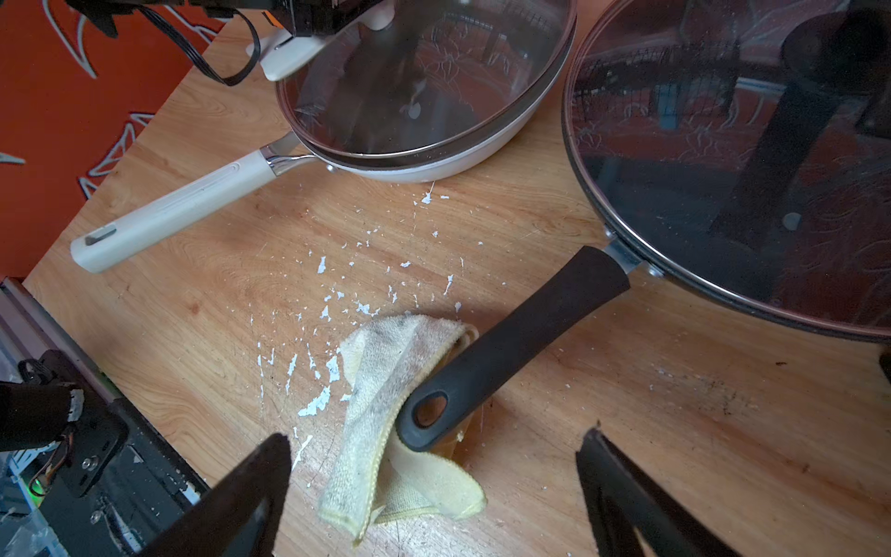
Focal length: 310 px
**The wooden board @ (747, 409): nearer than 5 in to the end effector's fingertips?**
no

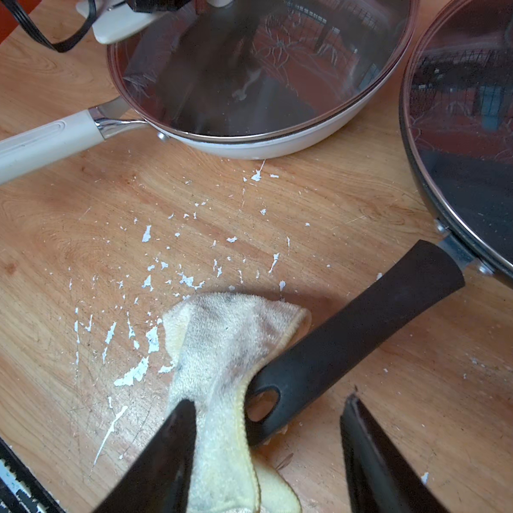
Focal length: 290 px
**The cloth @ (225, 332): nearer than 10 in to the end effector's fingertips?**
yes

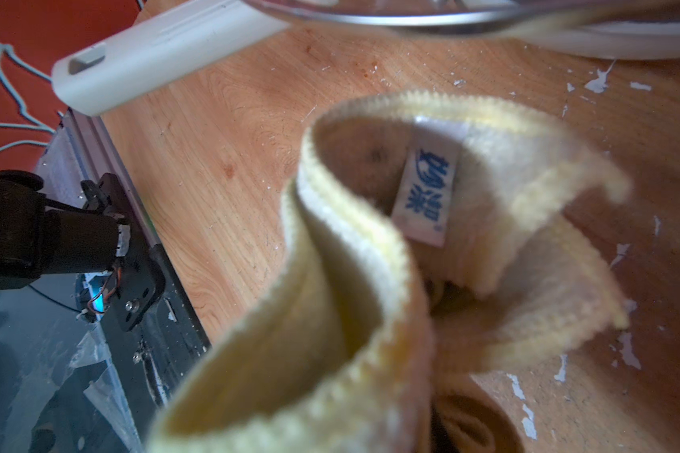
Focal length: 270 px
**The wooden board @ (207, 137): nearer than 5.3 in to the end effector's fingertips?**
no

